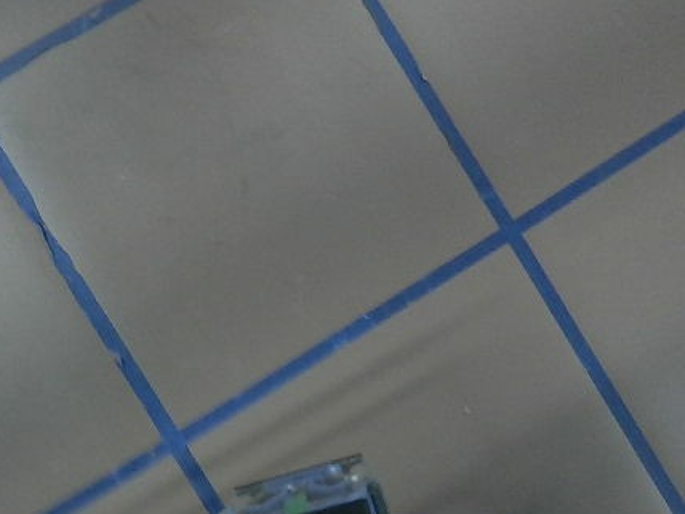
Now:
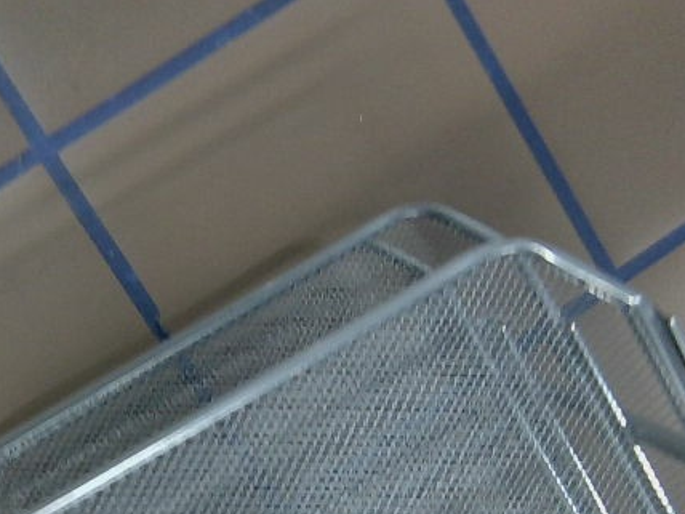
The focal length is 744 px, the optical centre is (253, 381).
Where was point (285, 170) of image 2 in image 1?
[396, 459]
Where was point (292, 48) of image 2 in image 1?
[403, 348]
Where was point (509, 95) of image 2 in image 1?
[606, 387]
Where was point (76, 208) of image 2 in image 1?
[202, 496]
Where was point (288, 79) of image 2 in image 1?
[400, 376]
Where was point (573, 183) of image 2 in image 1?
[668, 468]
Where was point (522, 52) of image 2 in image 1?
[618, 347]
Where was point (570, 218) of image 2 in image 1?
[666, 502]
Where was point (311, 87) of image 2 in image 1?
[420, 383]
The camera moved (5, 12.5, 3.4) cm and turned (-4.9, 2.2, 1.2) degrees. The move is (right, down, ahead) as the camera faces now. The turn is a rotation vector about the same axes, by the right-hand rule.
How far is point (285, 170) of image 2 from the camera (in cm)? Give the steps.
In image 1: (396, 459)
Lens distortion: small
With the camera's turn undone = (396, 459) rotated by (4.9, -2.2, -1.2) degrees = (367, 392)
Disparity in y = 392 - 170 = 222 px
Pixels from centre = 392 - 381 = 11 px
Depth = (focal length * move down - pixels from centre * move ahead) / disparity = (744 * 12.5 - 11 * 3.4) / 222 = (9300 - 37.4) / 222 = 9262.6 / 222 = 41.7 cm
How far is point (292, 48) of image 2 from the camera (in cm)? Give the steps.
In image 1: (403, 348)
Lens distortion: small
With the camera's turn undone = (403, 348) rotated by (4.9, -2.2, -1.2) degrees = (373, 281)
Disparity in y = 281 - 48 = 233 px
Pixels from centre = 281 - 381 = -100 px
Depth = (focal length * move down - pixels from centre * move ahead) / disparity = (744 * 12.5 - (-100) * 3.4) / 233 = (9300 - (-340)) / 233 = 9640 / 233 = 41.4 cm
